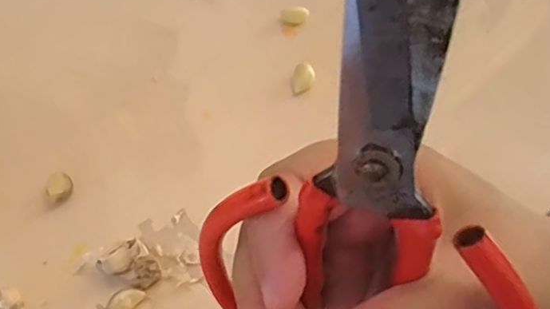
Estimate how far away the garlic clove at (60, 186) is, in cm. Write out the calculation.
Edges: (59, 171), (59, 204)
Physical size ≈ 2.1 cm
Size in pixels = 204 - 171 = 33 px
Focal length ≈ 540 px
Distance = focal length × physical size / size in pixels = 540 × 2.1 / 33 = 34.4 cm
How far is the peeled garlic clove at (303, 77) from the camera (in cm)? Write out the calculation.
Edges: (302, 62), (302, 94)
Physical size ≈ 2.4 cm
Size in pixels = 94 - 62 = 32 px
Distance = focal length × physical size / size in pixels = 540 × 2.4 / 32 = 40.5 cm
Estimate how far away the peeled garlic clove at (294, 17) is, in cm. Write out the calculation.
Edges: (279, 16), (308, 16)
Physical size ≈ 2.4 cm
Size in pixels = 308 - 279 = 29 px
Distance = focal length × physical size / size in pixels = 540 × 2.4 / 29 = 44.7 cm
